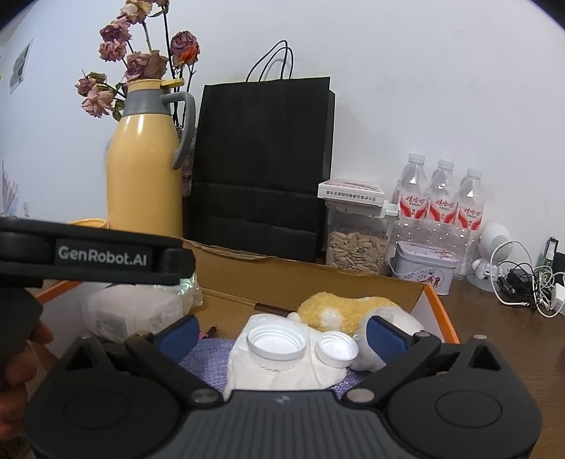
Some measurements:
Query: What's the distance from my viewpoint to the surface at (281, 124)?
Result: ~42.3 centimetres
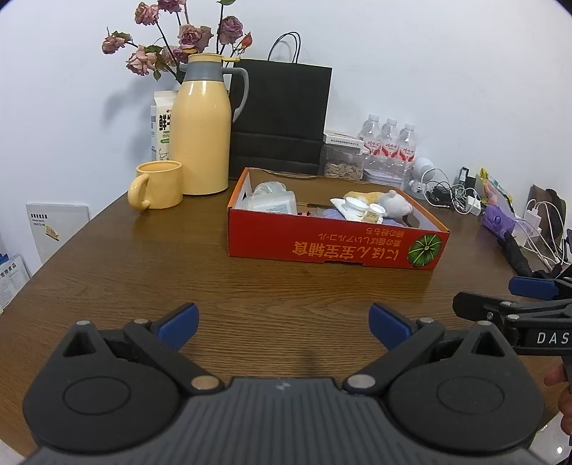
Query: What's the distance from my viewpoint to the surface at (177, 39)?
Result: ~58.5 centimetres
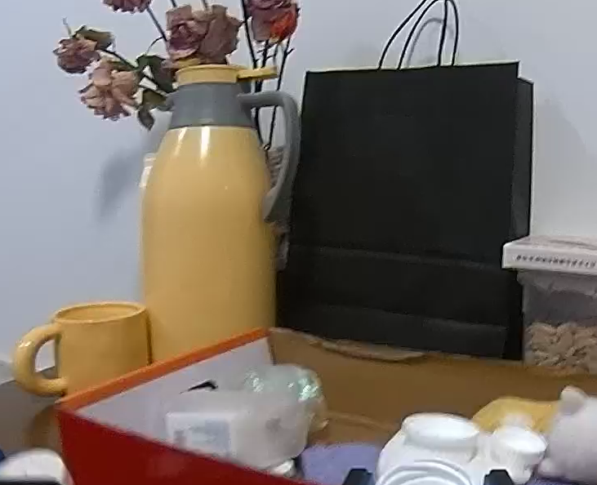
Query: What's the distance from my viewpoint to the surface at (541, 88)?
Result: ~64.4 centimetres
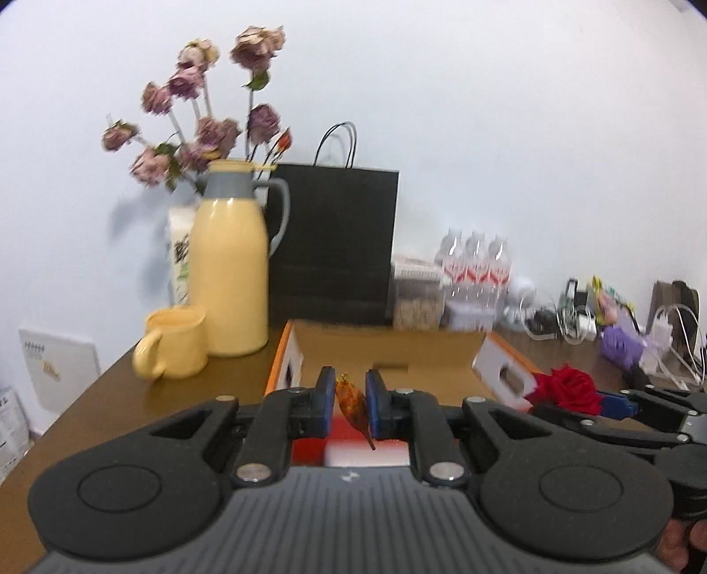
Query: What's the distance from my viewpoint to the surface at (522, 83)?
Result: ~64.2 centimetres
